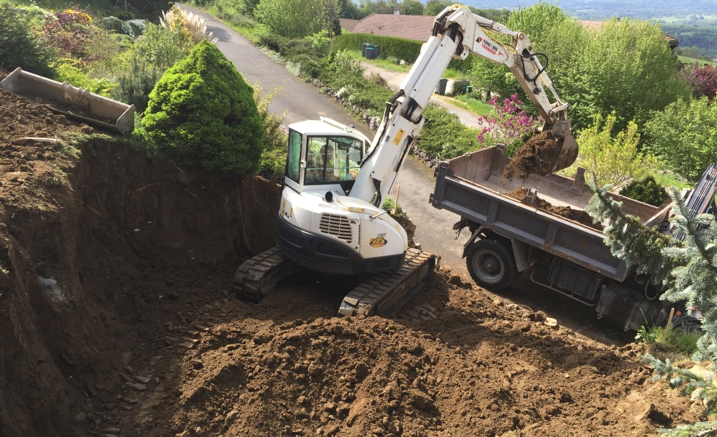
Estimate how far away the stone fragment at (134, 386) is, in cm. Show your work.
Opposite edges: (125, 383), (146, 388)
Physical size ~ 23.2 cm
Apparent size = sqrt((146 - 125)**2 + (388 - 383)**2) = 22 px
Focal length ~ 530 px
Distance = focal length * physical size / apparent size = 530 * 23.2 / 22 = 558.9 cm
